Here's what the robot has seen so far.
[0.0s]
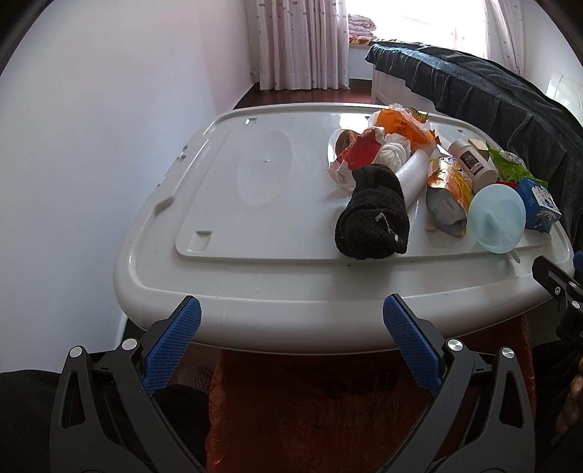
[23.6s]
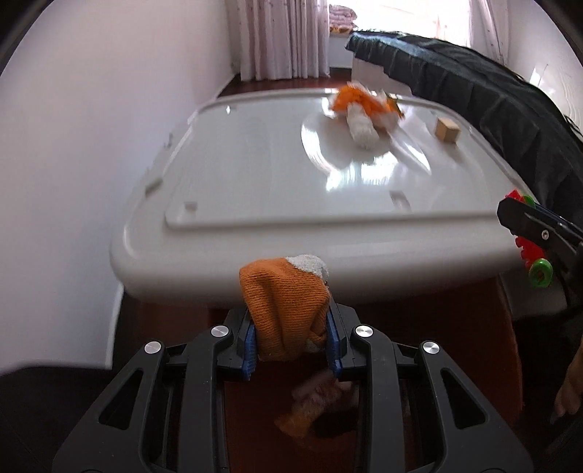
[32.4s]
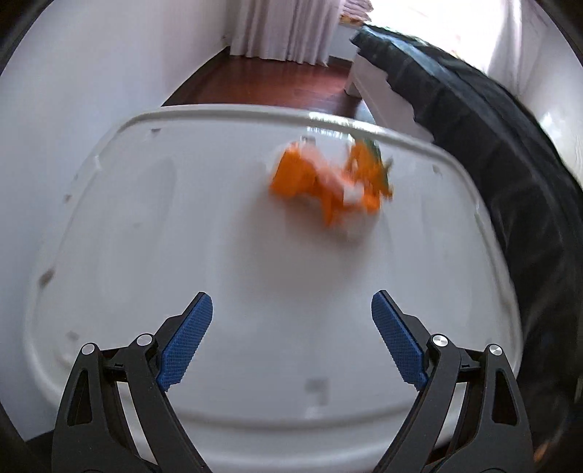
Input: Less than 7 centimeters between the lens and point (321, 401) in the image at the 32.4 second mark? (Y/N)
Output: N
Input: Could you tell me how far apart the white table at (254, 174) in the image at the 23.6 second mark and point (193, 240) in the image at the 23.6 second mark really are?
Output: approximately 11 centimeters
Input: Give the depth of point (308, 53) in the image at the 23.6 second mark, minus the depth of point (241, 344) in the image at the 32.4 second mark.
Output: 132 centimeters
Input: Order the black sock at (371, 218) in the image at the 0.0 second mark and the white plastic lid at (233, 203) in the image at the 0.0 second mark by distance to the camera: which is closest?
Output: the black sock
